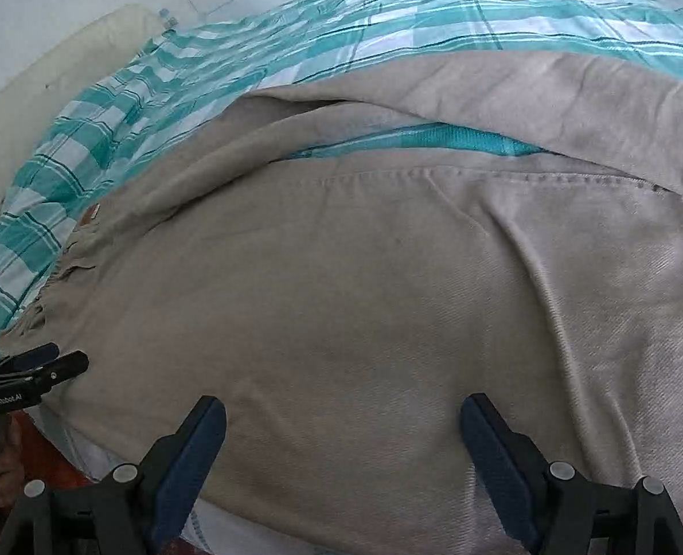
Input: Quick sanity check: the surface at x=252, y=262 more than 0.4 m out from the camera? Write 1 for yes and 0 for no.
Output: 0
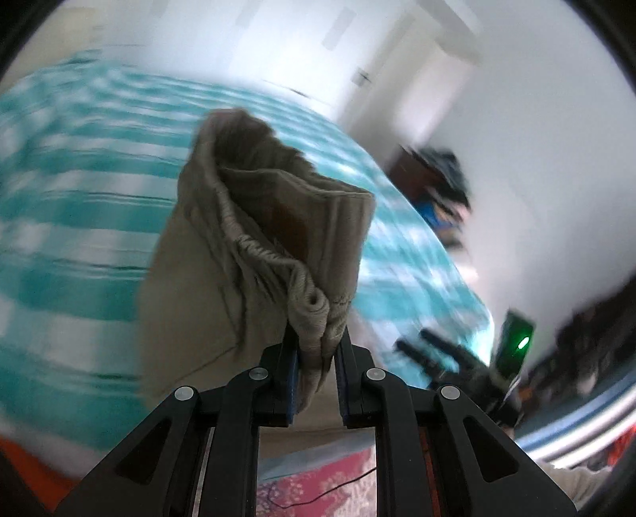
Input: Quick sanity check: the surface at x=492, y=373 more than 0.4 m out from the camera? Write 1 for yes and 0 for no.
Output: 0
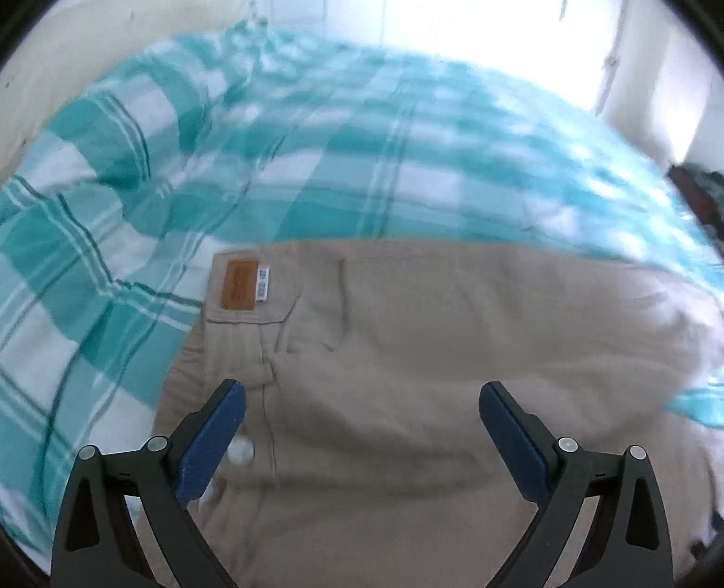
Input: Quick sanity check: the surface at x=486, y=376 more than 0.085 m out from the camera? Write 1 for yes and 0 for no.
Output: 1
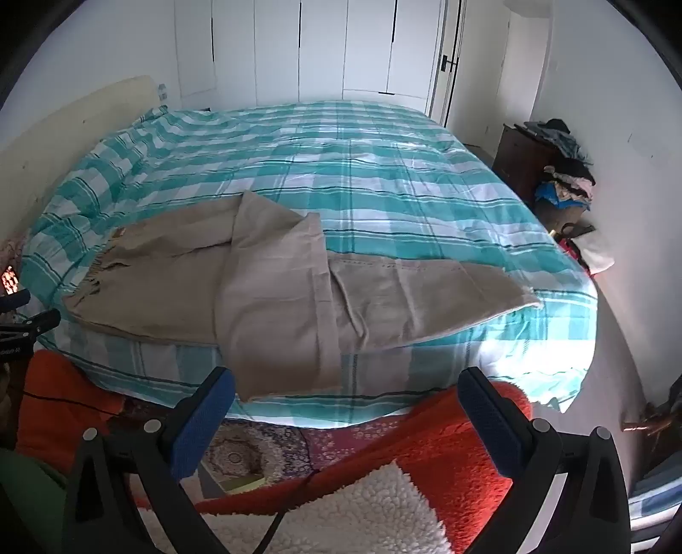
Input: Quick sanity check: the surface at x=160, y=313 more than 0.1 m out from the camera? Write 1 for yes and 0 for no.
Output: 1
